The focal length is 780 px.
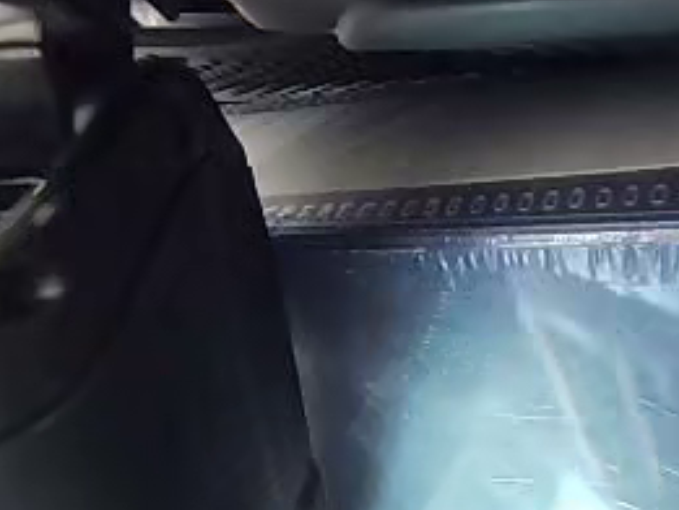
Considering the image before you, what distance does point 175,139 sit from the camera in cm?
6.2

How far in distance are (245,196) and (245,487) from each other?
27mm

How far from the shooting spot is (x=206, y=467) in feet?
0.219

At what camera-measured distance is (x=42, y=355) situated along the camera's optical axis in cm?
5.2

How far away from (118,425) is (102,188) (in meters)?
0.017

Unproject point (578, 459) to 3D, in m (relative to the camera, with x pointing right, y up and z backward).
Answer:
(0.026, -0.022, -0.082)

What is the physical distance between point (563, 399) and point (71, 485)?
48 millimetres

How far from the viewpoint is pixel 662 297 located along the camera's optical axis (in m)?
0.070

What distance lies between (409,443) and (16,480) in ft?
0.155

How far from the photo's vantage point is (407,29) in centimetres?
6.9

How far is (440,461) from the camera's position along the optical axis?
9.0 cm

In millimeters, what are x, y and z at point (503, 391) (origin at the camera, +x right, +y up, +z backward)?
(18, -15, -82)

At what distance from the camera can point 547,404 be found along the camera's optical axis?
0.081 m

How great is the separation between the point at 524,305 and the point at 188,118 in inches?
1.42

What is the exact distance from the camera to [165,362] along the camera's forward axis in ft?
0.200

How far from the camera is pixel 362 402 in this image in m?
0.090

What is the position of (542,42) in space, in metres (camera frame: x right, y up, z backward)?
(0.019, 0.020, -0.074)
